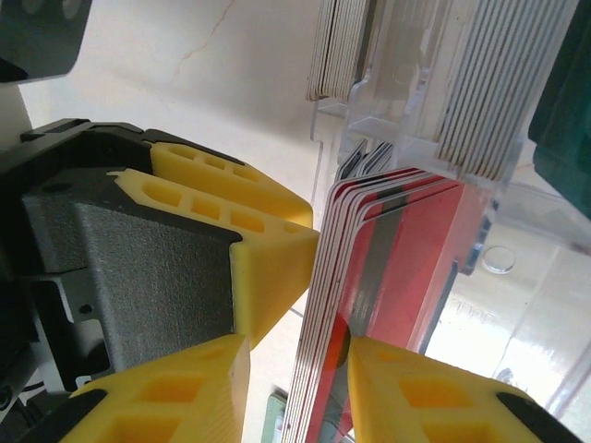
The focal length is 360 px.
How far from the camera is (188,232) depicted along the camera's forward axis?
0.081 metres

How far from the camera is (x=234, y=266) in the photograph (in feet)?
0.281

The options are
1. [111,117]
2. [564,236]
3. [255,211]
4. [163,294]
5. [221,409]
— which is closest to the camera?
[221,409]

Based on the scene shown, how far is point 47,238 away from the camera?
3.24 inches

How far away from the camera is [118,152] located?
12.0 centimetres

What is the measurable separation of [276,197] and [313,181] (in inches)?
2.55

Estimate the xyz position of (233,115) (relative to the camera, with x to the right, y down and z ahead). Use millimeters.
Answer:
(-35, -62, 211)

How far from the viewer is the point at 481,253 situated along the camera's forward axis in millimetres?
154

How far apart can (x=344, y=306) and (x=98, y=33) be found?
0.927 ft

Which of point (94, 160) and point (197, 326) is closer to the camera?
point (197, 326)

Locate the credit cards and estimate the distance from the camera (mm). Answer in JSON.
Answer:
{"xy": [388, 278], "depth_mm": 91}

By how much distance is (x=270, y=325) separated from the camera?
10.2 cm

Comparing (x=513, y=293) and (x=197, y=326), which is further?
(x=513, y=293)

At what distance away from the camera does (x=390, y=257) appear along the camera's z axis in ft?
0.282

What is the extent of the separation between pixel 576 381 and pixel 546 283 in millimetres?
44

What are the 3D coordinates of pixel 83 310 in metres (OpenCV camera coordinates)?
(-0.054, 0.023, 0.092)

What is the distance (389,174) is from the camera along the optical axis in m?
0.084

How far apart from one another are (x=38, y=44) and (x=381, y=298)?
4.08 inches
